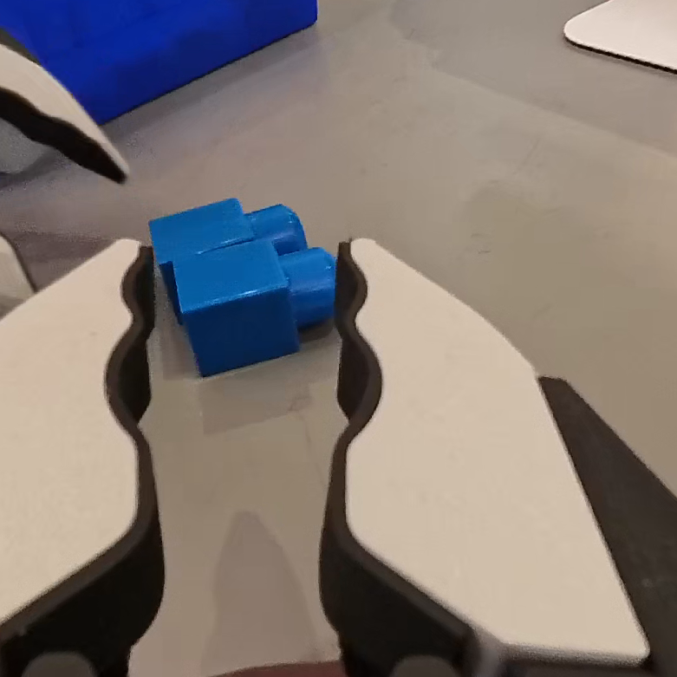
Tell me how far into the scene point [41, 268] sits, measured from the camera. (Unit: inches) 12.1in
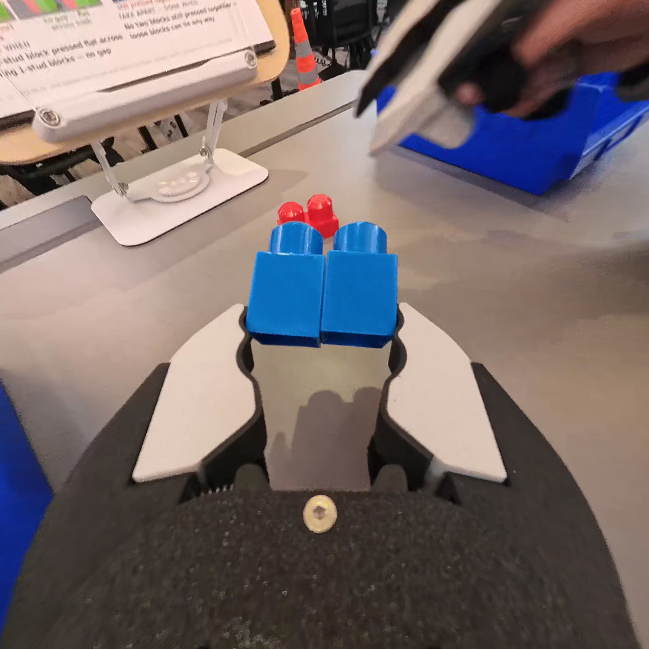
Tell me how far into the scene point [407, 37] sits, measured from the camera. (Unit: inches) 7.3in
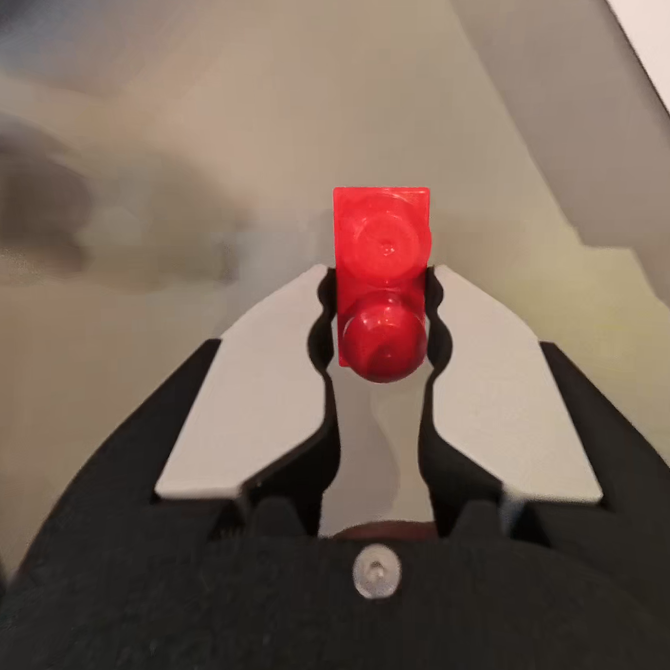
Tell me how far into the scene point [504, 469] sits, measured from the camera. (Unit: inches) 2.5in
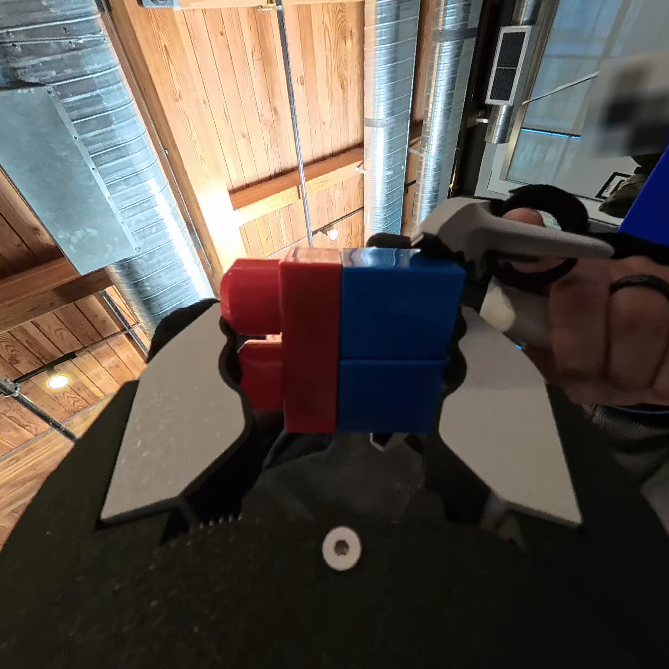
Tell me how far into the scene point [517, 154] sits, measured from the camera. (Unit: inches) 180.1in
